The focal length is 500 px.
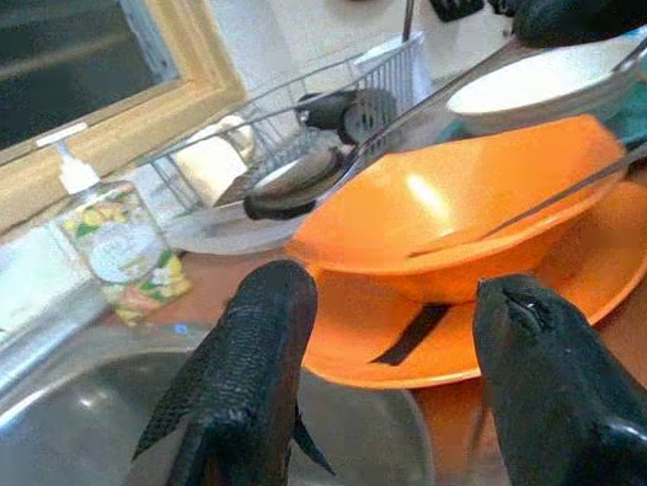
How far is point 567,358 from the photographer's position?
2.63 inches

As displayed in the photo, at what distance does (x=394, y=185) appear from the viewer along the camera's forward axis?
14.68 inches

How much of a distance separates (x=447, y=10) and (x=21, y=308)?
0.69m

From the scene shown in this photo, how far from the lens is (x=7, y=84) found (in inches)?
23.53

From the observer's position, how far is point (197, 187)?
1.975 ft

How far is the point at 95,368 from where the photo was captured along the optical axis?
429 millimetres

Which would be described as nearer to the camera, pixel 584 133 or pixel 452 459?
pixel 452 459

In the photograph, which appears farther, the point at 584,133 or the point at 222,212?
the point at 222,212

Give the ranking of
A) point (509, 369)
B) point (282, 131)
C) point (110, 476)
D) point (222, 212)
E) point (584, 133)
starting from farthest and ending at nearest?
point (282, 131) > point (222, 212) > point (110, 476) > point (584, 133) > point (509, 369)

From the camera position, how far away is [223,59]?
2.591 feet

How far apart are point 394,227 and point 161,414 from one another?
0.30 m

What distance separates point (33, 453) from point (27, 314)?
15.8cm

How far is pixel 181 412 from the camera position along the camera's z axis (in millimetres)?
61

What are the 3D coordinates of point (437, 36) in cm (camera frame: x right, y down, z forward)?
(18.4, -33.4, 79.4)

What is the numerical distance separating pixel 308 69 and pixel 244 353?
36.13 inches

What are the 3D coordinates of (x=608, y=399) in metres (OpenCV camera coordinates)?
(0.036, 0.020, 0.060)

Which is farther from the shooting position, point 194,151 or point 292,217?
point 194,151

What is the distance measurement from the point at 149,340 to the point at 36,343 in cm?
14.2

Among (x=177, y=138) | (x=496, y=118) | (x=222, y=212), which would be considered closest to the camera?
(x=496, y=118)

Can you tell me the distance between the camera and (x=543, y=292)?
8.4 cm

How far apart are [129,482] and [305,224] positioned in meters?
0.27

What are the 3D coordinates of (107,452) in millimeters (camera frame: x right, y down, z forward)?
(-190, 185, 441)

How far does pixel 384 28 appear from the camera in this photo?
0.83 metres
